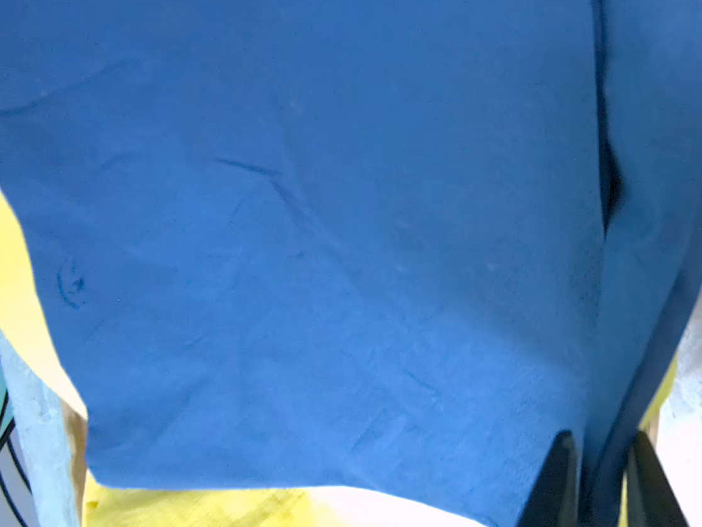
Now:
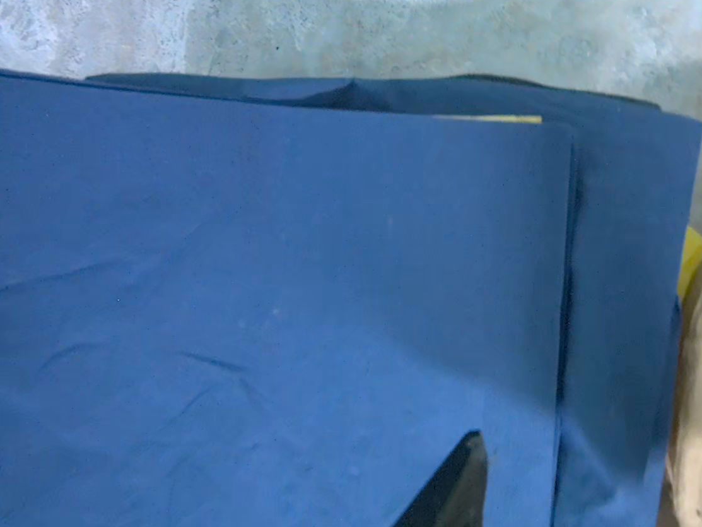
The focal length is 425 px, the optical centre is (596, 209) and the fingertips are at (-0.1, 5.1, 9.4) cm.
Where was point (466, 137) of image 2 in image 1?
out of view
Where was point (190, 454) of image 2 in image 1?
[243, 265]
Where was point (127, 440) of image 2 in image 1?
[187, 253]
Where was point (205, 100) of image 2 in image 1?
out of view
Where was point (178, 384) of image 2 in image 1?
[217, 192]
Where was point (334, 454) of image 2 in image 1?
[378, 251]
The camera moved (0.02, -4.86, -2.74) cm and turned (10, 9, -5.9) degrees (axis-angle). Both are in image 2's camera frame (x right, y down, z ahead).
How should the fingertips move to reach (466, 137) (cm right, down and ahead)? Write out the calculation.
Match in image 1: out of view, so can't triangulate
Depth ≈ 11.3 cm
Right of the camera = (x − centre x) × depth ÷ focal length = (466 − 596) × 11.3 ÷ 425 = -3.5 cm
Down from the camera = (y − centre y) × depth ÷ focal length = (137 − 209) × 11.3 ÷ 425 = -1.9 cm
Offset = (right, down, depth) − fingertips = (-3.5, -1.9, 11.3) − (-0.1, 5.1, 9.4) = (-3.4, -7.0, 1.9) cm
Between the fingers? no
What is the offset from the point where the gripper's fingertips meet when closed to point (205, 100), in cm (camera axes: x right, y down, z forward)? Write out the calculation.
Match in image 1: out of view, so can't triangulate
Depth ≈ 13.6 cm
Right of the camera ≈ -12.5 cm
Down from the camera ≈ -3.3 cm
Offset = (right, down, depth) − fingertips = (-12.5, -3.3, 13.6) − (-0.1, 5.1, 9.4) = (-12.4, -8.4, 4.2) cm
Between the fingers? no
